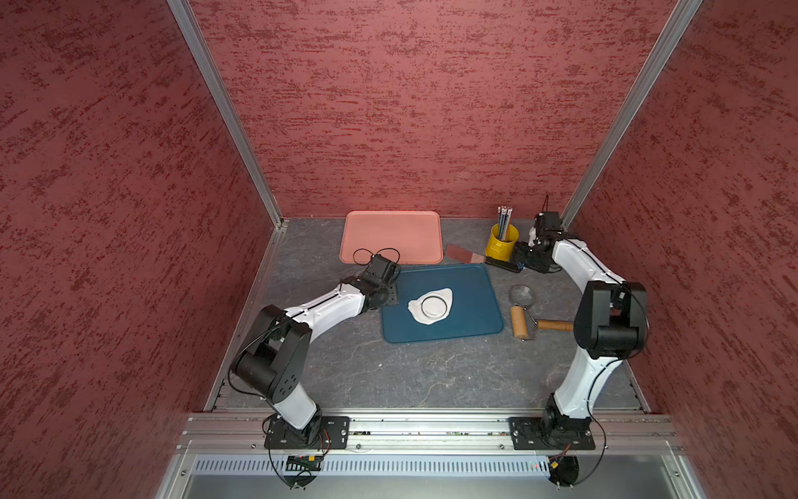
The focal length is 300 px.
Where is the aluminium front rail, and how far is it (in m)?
(401, 436), 0.766 m
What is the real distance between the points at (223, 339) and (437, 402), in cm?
66.5
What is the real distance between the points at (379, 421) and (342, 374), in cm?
16.1
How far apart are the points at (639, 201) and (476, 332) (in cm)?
61.4
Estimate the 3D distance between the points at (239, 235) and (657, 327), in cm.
126.7
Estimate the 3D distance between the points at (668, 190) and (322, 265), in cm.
105.7
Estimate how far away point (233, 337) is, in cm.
96.8
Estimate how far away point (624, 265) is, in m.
0.941
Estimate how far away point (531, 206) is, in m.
1.220
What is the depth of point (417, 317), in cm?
94.3
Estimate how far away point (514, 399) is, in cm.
81.3
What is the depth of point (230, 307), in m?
0.955
